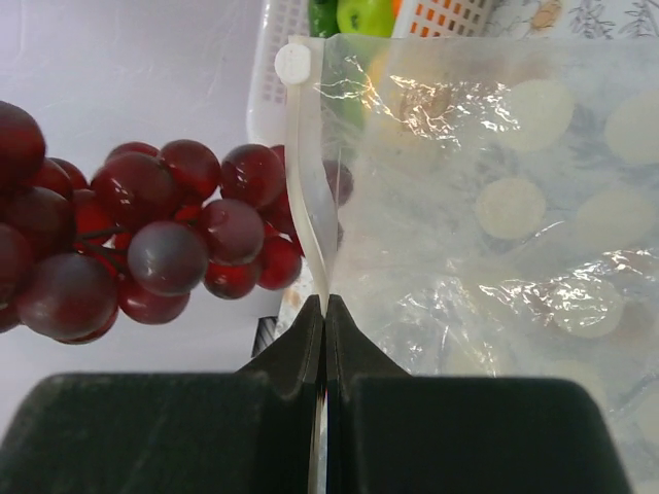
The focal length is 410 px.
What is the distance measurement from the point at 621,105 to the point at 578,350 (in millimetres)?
159

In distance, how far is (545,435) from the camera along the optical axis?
0.03 meters

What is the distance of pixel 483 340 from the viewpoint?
30.9 centimetres

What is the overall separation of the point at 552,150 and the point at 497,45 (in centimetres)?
8.7

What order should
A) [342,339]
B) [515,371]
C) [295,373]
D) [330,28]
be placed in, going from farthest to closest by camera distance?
[330,28] > [515,371] > [342,339] > [295,373]

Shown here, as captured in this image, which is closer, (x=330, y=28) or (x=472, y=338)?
(x=472, y=338)

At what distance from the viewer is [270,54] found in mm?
454

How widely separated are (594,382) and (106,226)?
29.4 centimetres

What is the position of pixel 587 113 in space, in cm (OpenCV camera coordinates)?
(16.8, -9.0, 26.1)

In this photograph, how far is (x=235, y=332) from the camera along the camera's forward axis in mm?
725

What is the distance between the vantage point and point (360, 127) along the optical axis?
310 millimetres

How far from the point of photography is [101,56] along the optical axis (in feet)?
1.43

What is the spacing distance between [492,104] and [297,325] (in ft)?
0.84

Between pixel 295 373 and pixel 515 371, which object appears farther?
pixel 515 371

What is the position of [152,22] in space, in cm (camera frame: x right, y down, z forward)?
(-19.5, -25.3, 44.1)

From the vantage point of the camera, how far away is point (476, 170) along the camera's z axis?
0.30 m

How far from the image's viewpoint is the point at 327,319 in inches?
4.58
